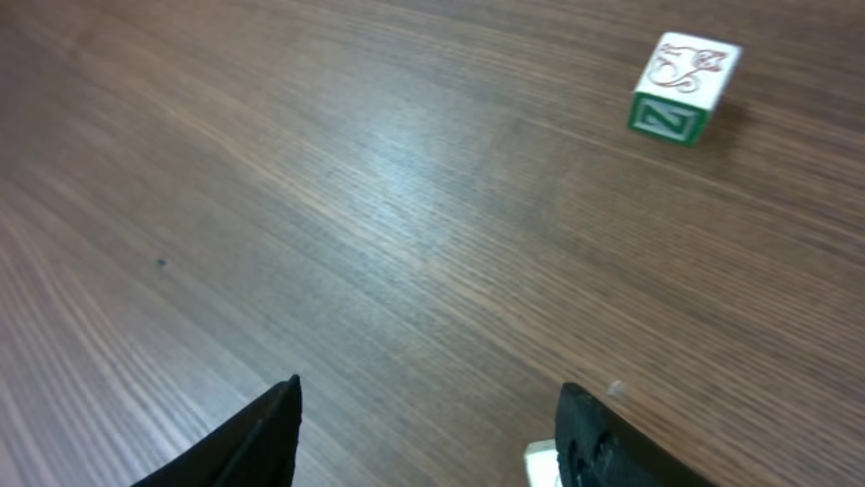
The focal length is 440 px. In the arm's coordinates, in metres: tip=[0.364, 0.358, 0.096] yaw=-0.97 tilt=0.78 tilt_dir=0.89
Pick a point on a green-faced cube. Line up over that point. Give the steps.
Green-faced cube: pixel (692, 62)
Going straight down, the gripper lands at: (493, 393)
Gap right in the image ≈ 0.090 m
Gap up in the image ≈ 0.130 m
Image right, in the arm's axes = (cos(yaw), sin(yaw)) = (cos(-0.97), sin(-0.97)) = (0.565, -0.825)
Image up, in the arm's axes = (-sin(yaw), cos(yaw)) = (0.825, 0.565)
Move = gap right * image right + gap up * image up = 0.090 * (0.565, -0.825) + 0.130 * (0.825, 0.565) = (0.158, -0.001) m
Target = tip + move = (0.364, 0.358) + (0.158, -0.001) = (0.522, 0.357) m
Distance to move = sqrt(0.158^2 + (-0.001)^2) = 0.158 m
Lined up to begin with (within 0.02 m)? 0.158 >= 0.02, so no
